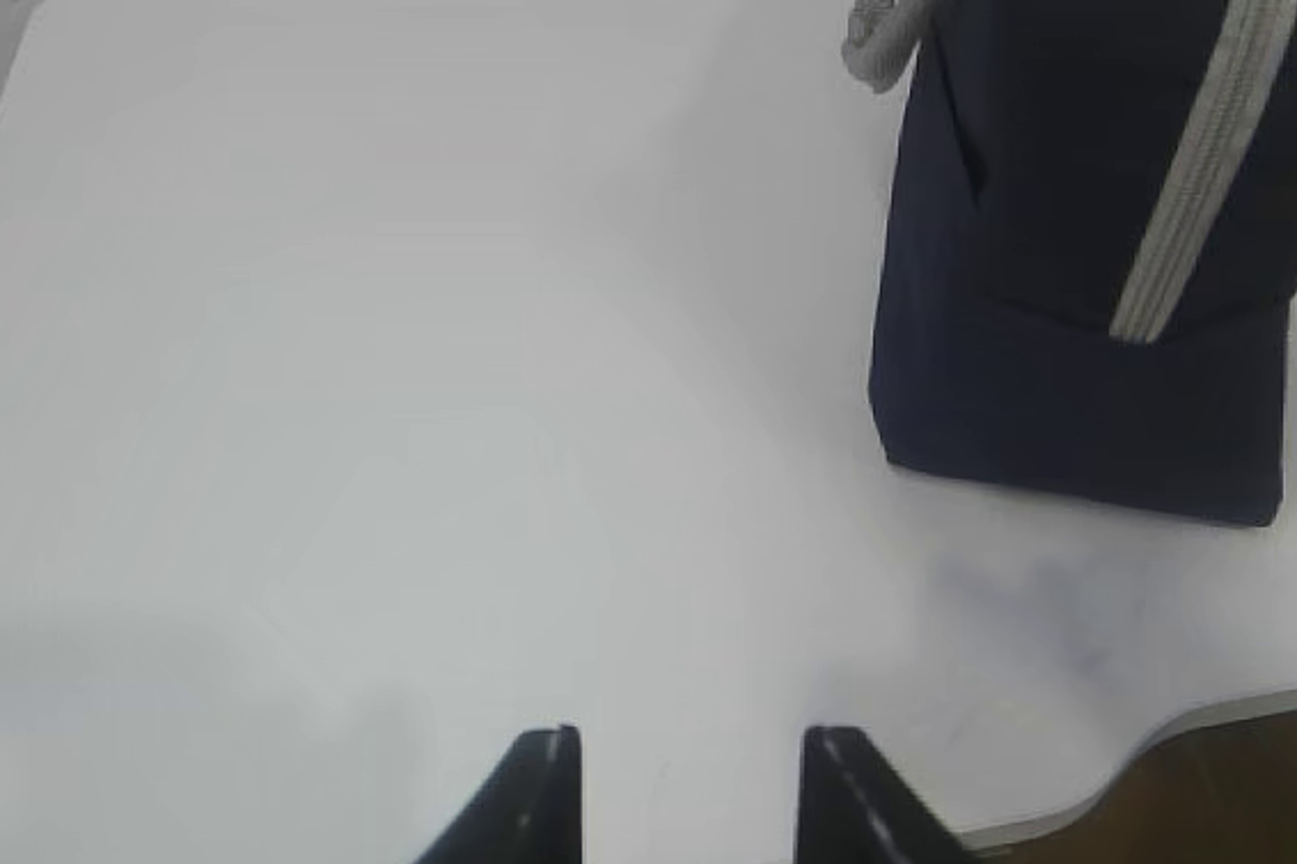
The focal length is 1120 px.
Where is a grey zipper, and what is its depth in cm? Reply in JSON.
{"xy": [1261, 46], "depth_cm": 26.5}
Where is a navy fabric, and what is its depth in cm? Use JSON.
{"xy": [1048, 108], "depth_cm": 29.2}
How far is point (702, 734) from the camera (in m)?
0.371
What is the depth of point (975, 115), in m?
0.326
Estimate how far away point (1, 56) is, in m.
0.663
